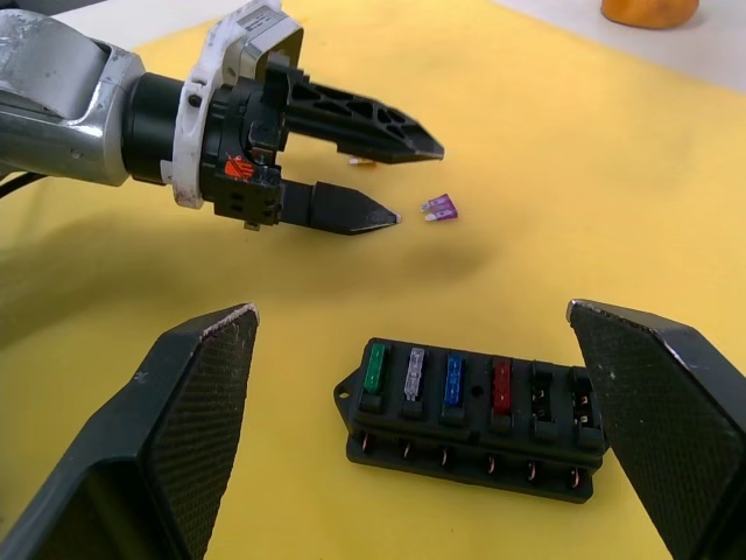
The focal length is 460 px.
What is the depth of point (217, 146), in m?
0.203
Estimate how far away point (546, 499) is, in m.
0.169
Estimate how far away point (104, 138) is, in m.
0.194
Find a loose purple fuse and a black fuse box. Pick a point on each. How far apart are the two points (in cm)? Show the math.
Loose purple fuse: pixel (440, 208), depth ≈ 27.4 cm
Black fuse box: pixel (471, 413), depth ≈ 17.3 cm
Offset across the image ≈ 9.2 cm
Depth offset = 27.4 - 17.3 = 10.1 cm
Distance = √(offset across the image² + depth offset²) = √(9.2² + 10.1²) = 13.7 cm
